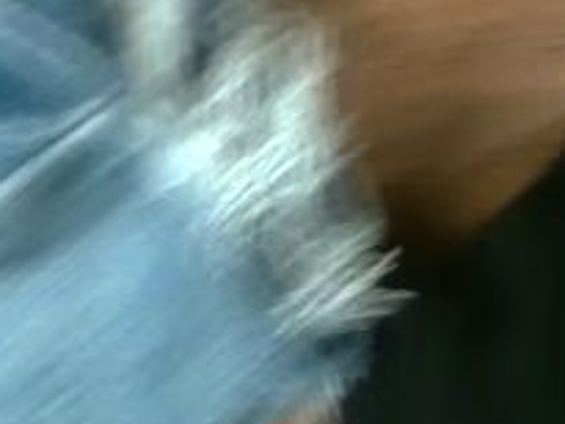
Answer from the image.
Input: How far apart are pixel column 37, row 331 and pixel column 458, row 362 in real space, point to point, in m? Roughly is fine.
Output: About 0.07 meters.
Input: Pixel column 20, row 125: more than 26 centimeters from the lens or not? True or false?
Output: false
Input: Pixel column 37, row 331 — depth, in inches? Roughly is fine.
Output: 6 inches.
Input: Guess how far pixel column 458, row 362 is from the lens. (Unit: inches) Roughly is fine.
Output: About 5 inches.
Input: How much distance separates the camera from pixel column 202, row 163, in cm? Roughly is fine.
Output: I'd say 14 centimeters.
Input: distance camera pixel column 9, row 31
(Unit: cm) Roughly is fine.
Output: Somewhere near 14 centimeters.
